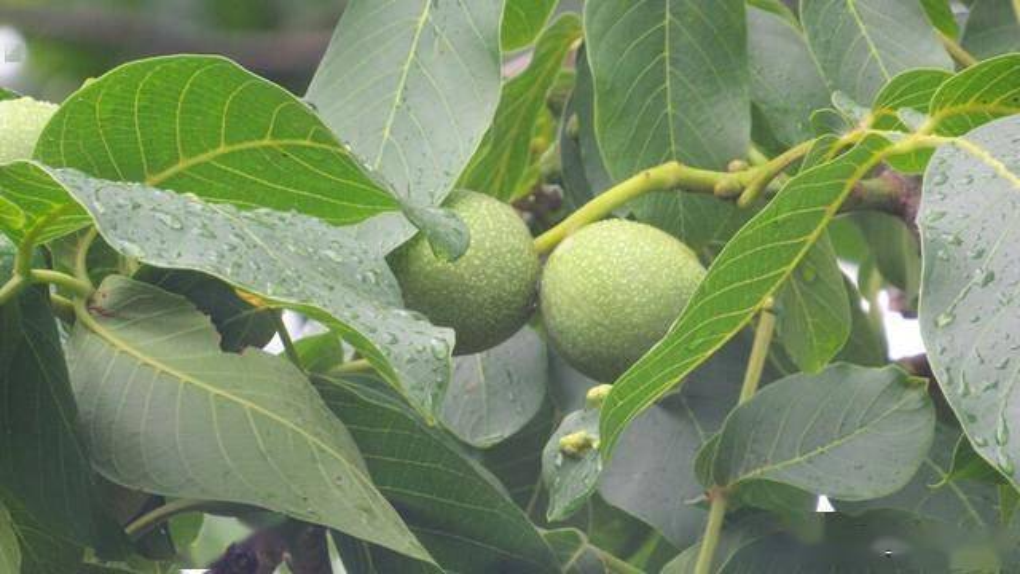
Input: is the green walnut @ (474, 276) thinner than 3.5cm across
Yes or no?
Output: no
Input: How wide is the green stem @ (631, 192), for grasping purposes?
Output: 0.6cm
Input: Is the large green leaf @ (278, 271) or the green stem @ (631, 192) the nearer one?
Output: the large green leaf
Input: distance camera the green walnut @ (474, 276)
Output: 83.3cm
